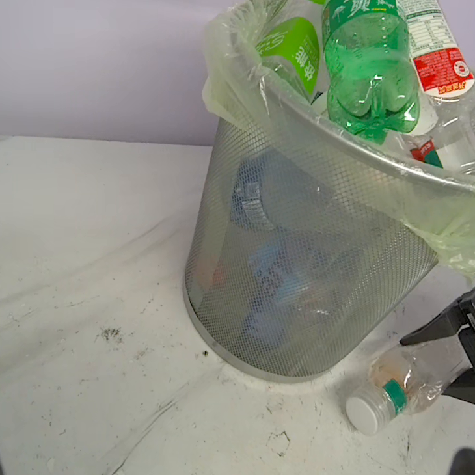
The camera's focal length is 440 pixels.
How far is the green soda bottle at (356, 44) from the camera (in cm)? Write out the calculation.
Real size ~ 5.8 cm
Opposite edges: (324, 46), (408, 41)
Apparent size = sqrt((408 - 324)**2 + (46 - 41)**2) = 84 px
Depth = focal length * real size / apparent size = 440 * 5.8 / 84 = 30.4 cm
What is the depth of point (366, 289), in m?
0.35
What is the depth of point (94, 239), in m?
0.52
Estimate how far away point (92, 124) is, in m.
0.66
